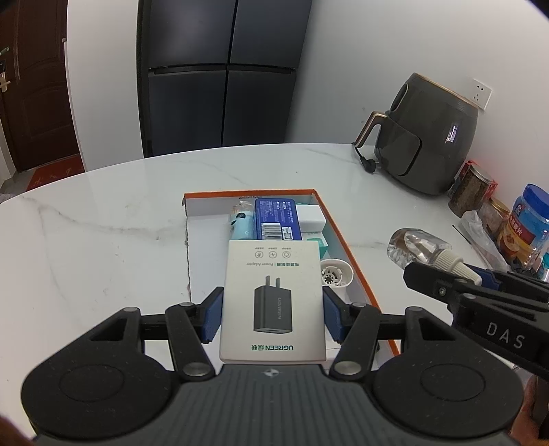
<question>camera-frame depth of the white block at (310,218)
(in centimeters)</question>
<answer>37.2</answer>
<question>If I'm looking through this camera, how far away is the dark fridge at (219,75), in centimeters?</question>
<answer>104.8</answer>
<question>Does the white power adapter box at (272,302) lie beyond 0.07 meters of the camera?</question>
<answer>Yes</answer>
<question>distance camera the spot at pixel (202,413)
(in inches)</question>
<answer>1.8</answer>
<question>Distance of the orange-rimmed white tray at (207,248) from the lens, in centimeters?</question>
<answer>37.3</answer>
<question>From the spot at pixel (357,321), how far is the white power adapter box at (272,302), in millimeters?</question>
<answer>54</answer>
